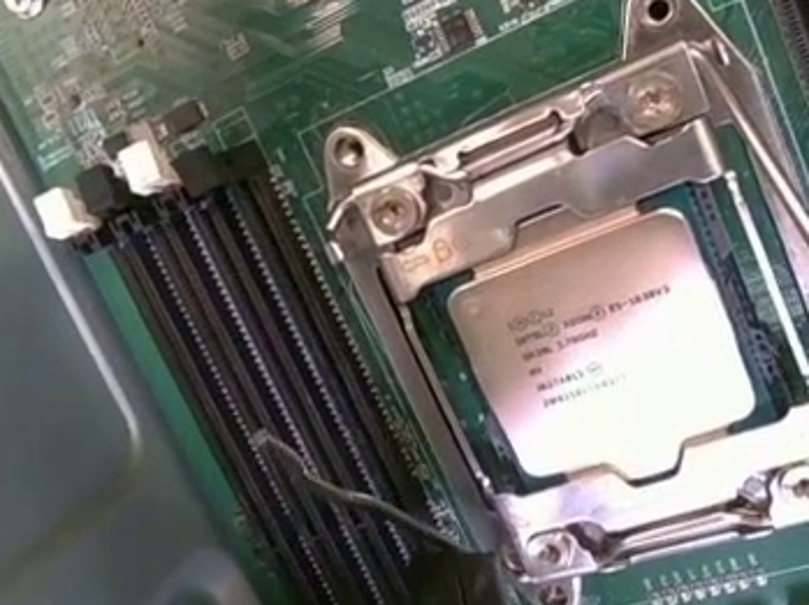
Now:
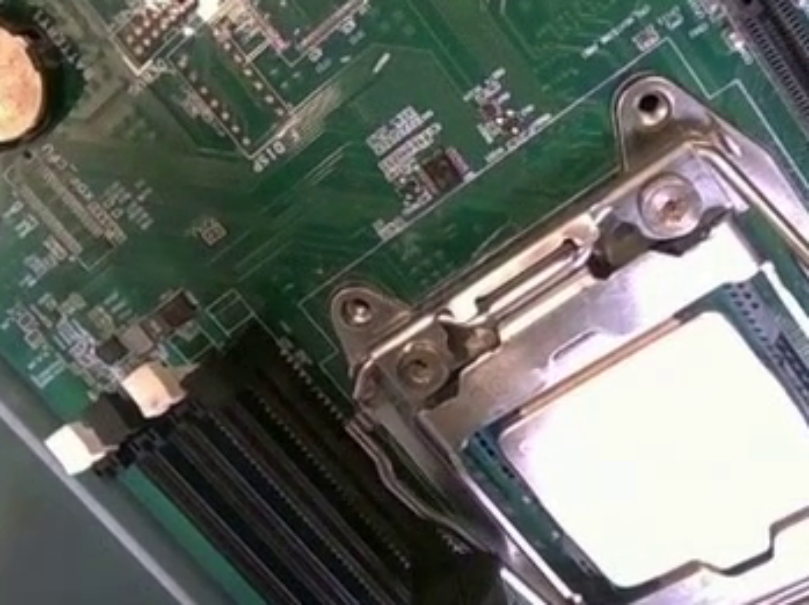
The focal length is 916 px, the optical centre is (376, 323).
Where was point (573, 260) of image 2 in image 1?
[555, 133]
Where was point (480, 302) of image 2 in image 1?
[463, 157]
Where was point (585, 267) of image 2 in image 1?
[564, 142]
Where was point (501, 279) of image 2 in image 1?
[486, 139]
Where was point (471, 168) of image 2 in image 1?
[485, 33]
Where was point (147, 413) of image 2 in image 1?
[134, 189]
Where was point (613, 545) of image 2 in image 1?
[532, 433]
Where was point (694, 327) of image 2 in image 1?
[652, 221]
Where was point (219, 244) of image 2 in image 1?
[240, 60]
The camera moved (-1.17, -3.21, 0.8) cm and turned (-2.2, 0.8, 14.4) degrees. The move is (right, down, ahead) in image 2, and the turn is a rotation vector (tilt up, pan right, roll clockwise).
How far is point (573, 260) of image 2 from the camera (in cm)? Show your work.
In image 1: (555, 133)
Lens distortion: small
Corrected for the turn = (555, 133) rotated by (2.2, -0.8, -14.4) degrees = (486, 59)
Parallax in y = 59 - 260 = -201 px
Pixels from centre = 59 - 323 = -264 px
Depth = (focal length * move down - pixels from centre * move ahead) / parallax = (916 * (-3.21) - (-264) * 0.8) / (-201) = (-2940.36 - (-211.2)) / (-201) = -2729.16 / (-201) = 13.6 cm
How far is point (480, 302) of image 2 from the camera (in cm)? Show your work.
In image 1: (463, 157)
Lens distortion: small
Corrected for the turn = (463, 157) rotated by (2.2, -0.8, -14.4) degrees = (402, 106)
Parallax in y = 106 - 302 = -196 px
Pixels from centre = 106 - 323 = -217 px
Depth = (focal length * move down - pixels from centre * move ahead) / parallax = (916 * (-3.21) - (-217) * 0.8) / (-196) = (-2940.36 - (-173.6)) / (-196) = -2766.76 / (-196) = 14.1 cm
